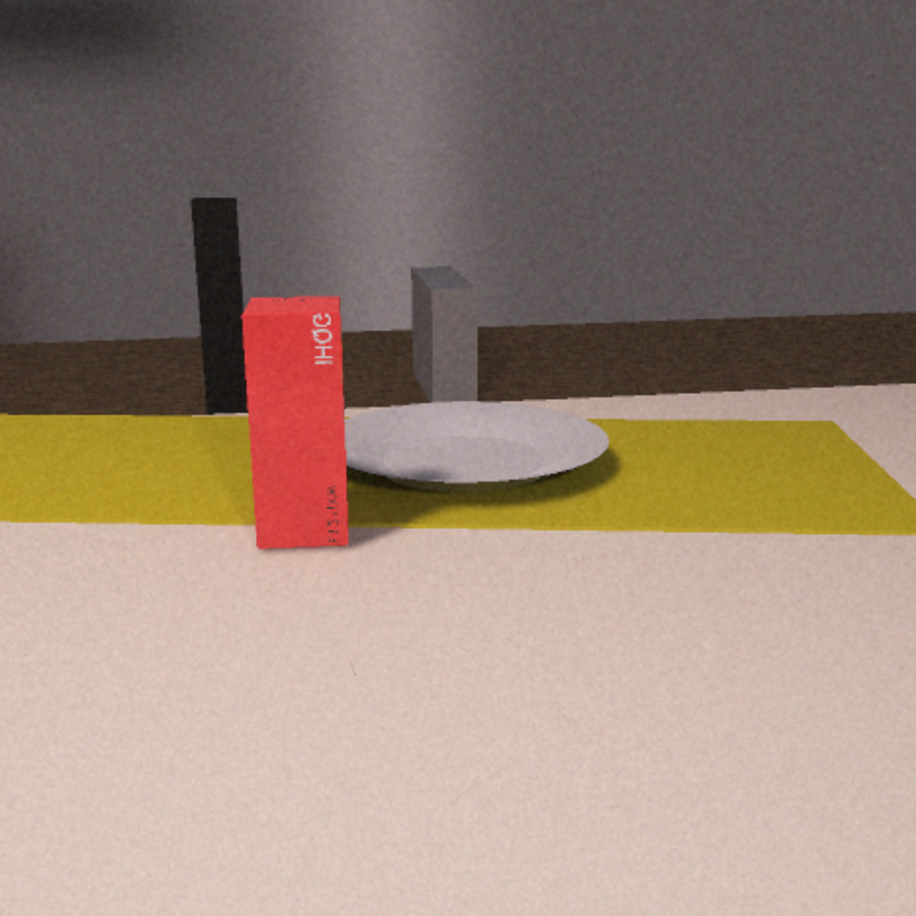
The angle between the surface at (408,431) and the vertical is 68 deg.
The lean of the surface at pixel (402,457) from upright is 89 deg.
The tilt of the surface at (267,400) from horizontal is 90 deg.
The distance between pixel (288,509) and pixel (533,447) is 21 cm.
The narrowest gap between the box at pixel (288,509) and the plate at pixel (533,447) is 2 cm.
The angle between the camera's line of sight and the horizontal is 17 deg.
